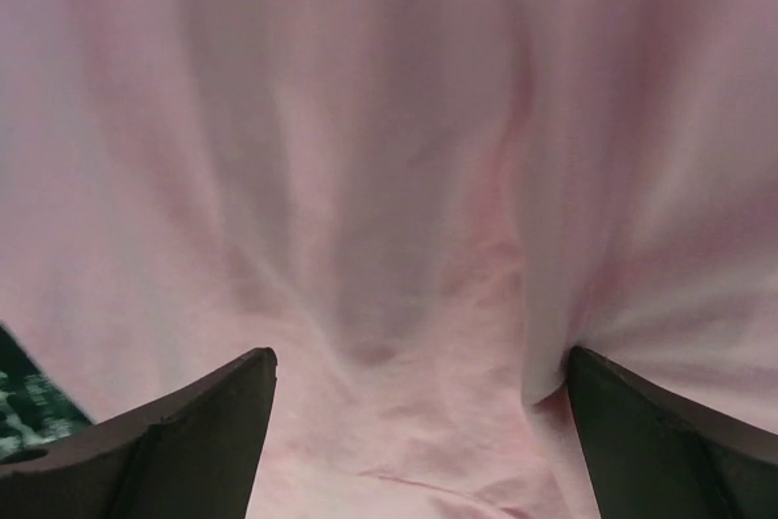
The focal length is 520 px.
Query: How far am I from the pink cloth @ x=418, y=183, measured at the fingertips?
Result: I estimate 5.1 cm.
